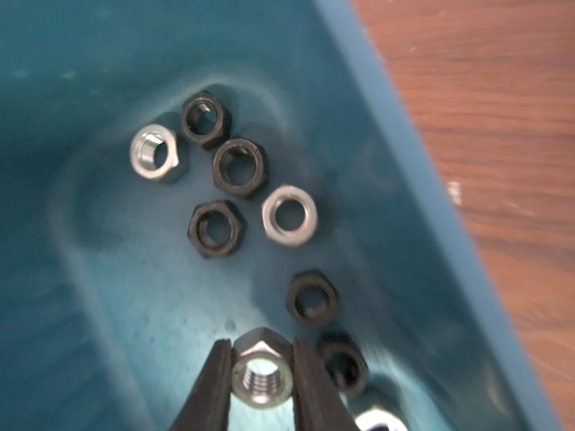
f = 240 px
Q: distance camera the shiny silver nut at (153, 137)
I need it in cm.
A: Roughly 11.9 centimetres.
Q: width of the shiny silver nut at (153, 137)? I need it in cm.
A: It's about 2.9 centimetres across.
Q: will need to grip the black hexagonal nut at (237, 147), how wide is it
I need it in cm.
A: Best guess: 2.6 centimetres.
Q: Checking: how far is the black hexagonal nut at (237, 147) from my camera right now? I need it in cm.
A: 10.8 centimetres, roughly.
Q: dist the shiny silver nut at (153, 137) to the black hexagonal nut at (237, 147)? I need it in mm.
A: Around 44 millimetres, point to point.
